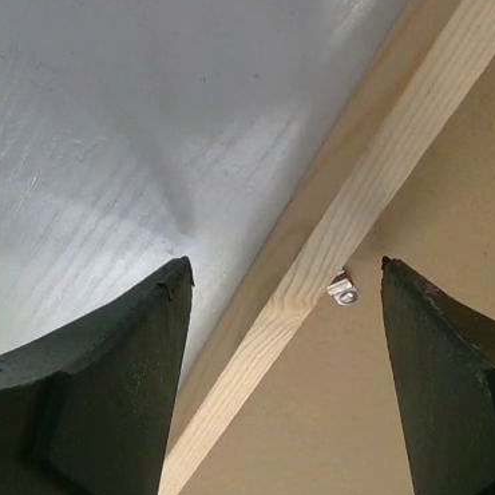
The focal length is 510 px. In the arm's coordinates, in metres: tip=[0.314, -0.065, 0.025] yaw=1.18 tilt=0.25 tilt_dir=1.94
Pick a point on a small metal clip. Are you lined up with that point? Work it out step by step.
Small metal clip: pixel (341, 290)
Where the gripper would land: (281, 274)
Offset right in the image ≈ 0.022 m
Offset up in the image ≈ -0.018 m
Image right, in the arm's axes = (cos(yaw), sin(yaw)) = (cos(1.18), sin(1.18)) = (0.381, 0.925)
Image up, in the arm's axes = (-sin(yaw), cos(yaw)) = (-0.925, 0.381)
Move = offset right × image right + offset up × image up = 0.022 × (0.381, 0.925) + (-0.018) × (-0.925, 0.381) = (0.025, 0.013) m
Goal = tip + move = (0.314, -0.065) + (0.025, 0.013) = (0.339, -0.052) m
Length of the move = √(0.025² + 0.013²) = 0.028 m
Lined up (within 0.02 m)? 0.028 ≥ 0.02, so no
